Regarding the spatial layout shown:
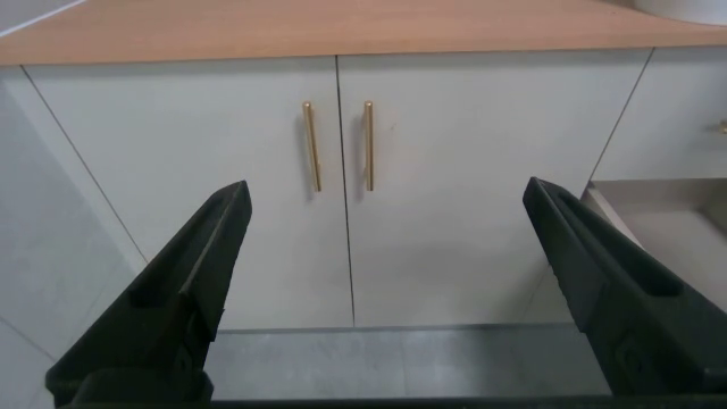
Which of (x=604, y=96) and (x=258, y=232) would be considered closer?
(x=604, y=96)

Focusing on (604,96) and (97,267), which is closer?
(604,96)

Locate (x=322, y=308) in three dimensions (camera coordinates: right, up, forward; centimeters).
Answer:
(-9.6, -22.8, 85.8)

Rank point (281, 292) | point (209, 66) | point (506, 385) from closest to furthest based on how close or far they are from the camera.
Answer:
point (209, 66) < point (281, 292) < point (506, 385)

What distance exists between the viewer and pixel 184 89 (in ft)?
1.578

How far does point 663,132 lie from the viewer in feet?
1.833

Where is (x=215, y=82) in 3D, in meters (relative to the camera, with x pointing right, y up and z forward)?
(-0.193, 0.166, 0.476)

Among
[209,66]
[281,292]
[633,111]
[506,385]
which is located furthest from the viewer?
[506,385]

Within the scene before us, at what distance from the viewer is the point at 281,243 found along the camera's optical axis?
69.6 cm

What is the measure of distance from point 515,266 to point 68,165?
32.31 inches

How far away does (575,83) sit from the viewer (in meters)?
0.495

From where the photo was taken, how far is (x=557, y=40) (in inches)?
17.70

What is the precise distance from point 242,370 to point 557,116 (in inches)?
36.53

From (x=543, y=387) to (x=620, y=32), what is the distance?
819mm

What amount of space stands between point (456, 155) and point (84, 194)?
1.978ft

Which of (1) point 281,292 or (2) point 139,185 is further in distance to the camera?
(1) point 281,292

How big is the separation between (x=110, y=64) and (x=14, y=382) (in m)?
0.443

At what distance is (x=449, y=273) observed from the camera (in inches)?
30.77

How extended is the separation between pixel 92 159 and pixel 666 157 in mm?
903

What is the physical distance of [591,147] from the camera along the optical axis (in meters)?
0.569

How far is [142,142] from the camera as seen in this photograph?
534 millimetres

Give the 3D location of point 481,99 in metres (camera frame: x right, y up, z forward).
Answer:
(0.162, 0.153, 0.506)

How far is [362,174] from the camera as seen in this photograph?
0.593 meters
